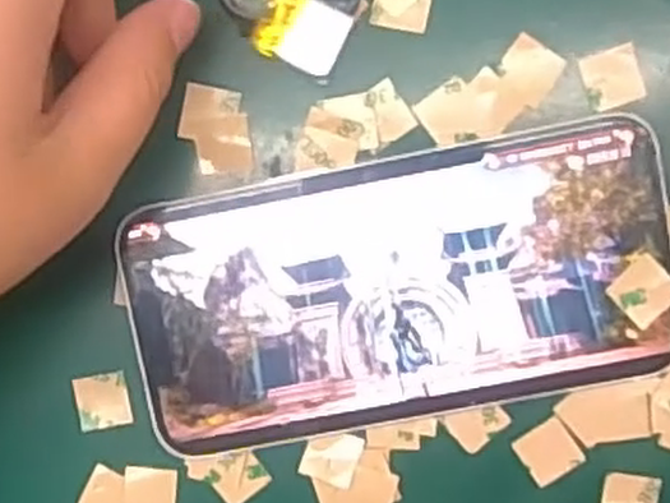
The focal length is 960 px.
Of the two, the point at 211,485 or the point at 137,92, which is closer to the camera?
the point at 137,92

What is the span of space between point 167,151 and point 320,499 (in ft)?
0.35

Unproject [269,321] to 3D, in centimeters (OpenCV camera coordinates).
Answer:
(-1.8, 1.9, 26.0)

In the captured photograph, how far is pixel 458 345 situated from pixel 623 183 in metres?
0.06

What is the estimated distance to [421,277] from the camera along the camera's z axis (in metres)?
0.26

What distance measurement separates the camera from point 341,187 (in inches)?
10.12

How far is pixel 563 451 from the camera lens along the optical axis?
0.27 metres

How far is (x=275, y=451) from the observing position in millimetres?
273

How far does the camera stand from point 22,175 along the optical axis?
0.19 m

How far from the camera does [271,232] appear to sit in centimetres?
25.8

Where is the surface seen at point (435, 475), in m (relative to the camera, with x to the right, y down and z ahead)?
(0.028, 0.063, 0.271)

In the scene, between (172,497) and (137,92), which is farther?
(172,497)

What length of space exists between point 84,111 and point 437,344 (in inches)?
4.41

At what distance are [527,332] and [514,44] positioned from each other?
0.08m

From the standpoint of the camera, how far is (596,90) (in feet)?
0.86

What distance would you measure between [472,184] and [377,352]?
0.05 metres

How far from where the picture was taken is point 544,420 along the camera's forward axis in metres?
0.27

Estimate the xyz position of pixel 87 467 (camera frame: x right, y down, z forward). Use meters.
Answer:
(-0.072, 0.063, 0.273)

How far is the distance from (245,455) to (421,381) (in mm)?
55

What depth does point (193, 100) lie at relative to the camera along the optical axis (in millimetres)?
264
